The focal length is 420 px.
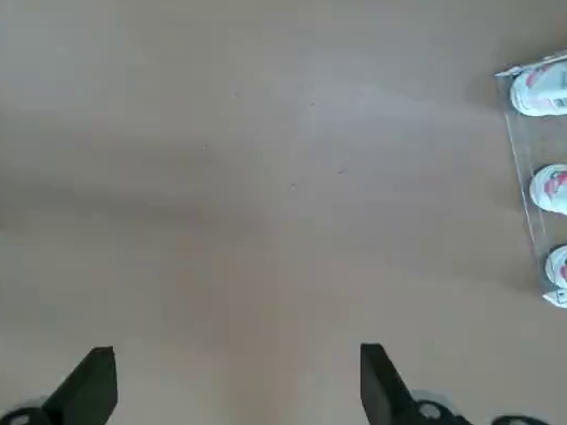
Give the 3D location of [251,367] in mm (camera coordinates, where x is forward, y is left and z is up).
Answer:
(647, 50, -240)

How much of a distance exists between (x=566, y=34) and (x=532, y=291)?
36.8 centimetres

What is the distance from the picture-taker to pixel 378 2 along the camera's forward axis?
1.772 feet

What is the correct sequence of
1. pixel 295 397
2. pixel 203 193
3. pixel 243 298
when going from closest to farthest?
pixel 203 193
pixel 243 298
pixel 295 397

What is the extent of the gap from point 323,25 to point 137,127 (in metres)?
0.283

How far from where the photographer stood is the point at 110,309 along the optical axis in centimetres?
61.0

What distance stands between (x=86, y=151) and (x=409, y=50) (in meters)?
0.459

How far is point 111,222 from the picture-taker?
58.1 centimetres

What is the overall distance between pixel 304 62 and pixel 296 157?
126 millimetres

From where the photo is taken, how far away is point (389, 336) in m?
0.650

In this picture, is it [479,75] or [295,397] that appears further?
[295,397]

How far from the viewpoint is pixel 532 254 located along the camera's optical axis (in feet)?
2.083

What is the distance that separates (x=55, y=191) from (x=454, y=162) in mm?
564

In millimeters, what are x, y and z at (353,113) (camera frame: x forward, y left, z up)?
(570, -96, 136)

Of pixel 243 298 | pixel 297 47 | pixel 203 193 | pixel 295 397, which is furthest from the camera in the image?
pixel 295 397

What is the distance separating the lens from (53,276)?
0.593 metres

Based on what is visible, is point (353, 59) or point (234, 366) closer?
point (353, 59)

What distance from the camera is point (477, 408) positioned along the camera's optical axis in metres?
0.689

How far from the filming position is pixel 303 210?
0.596 m

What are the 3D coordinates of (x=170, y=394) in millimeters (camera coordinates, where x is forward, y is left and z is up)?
(648, 178, -286)

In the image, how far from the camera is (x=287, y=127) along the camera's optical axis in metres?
0.568

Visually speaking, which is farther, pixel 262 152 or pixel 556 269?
pixel 556 269

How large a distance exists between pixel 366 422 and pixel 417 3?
0.630 metres
